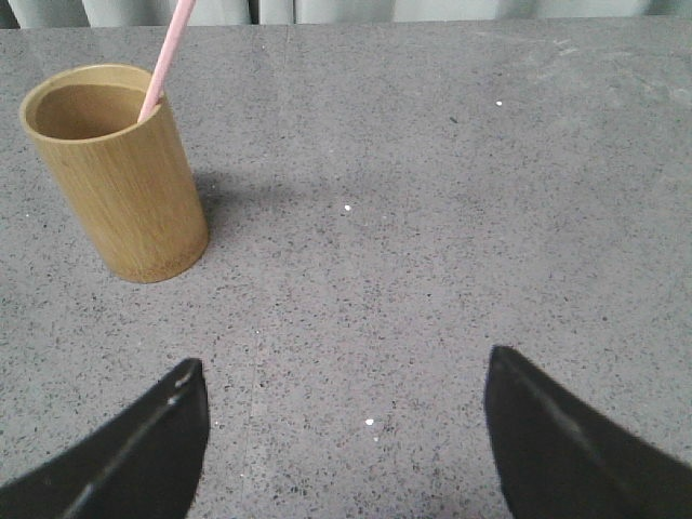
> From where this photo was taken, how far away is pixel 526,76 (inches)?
Approx. 21.9 inches
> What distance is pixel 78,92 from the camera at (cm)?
Approx. 33.4 centimetres
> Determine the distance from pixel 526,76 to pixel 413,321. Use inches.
Approx. 13.0 inches
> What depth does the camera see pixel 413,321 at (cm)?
Approx. 36.4 centimetres
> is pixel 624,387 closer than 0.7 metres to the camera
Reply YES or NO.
YES
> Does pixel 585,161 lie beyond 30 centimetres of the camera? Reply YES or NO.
YES
